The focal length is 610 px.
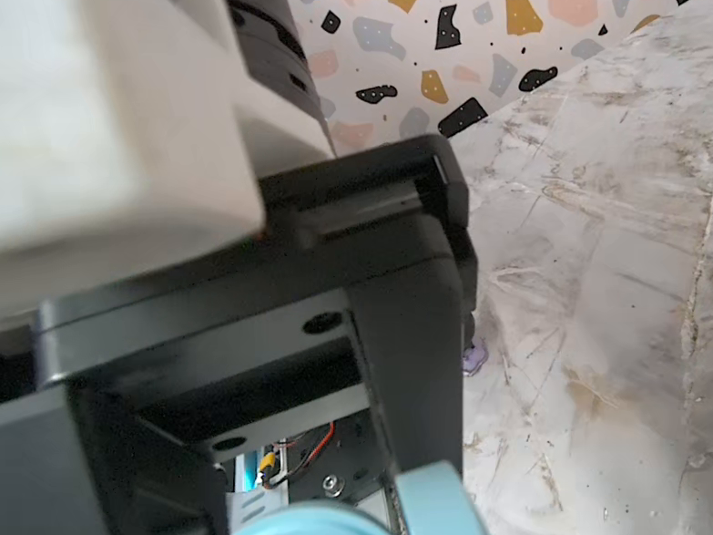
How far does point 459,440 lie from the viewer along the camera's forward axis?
111 millimetres

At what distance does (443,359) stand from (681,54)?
21.99 inches

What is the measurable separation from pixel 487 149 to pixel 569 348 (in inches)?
10.46

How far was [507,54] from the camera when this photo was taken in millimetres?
684

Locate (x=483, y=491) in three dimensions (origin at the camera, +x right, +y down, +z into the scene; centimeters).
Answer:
(7.6, 12.4, 35.5)

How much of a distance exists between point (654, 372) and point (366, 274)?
0.967 ft

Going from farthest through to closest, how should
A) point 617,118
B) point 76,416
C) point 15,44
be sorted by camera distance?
1. point 617,118
2. point 76,416
3. point 15,44

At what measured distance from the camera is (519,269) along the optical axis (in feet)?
1.52

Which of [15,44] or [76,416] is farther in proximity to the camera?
[76,416]

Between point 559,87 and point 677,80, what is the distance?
0.13 metres

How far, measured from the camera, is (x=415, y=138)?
0.13 m

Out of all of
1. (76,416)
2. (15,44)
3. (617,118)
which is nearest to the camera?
(15,44)

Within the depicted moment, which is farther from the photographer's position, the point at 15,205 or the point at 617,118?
the point at 617,118

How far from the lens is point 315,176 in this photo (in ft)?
0.41

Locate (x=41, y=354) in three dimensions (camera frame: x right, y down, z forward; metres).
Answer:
(-0.046, 0.013, 0.114)

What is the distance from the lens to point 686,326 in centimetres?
34.5

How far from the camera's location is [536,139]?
22.29 inches

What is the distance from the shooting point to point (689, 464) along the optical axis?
11.46 inches

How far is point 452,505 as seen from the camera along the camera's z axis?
0.271ft

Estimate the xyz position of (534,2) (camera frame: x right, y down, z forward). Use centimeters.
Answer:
(19.8, -27.6, 65.6)

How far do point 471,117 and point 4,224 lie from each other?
709mm
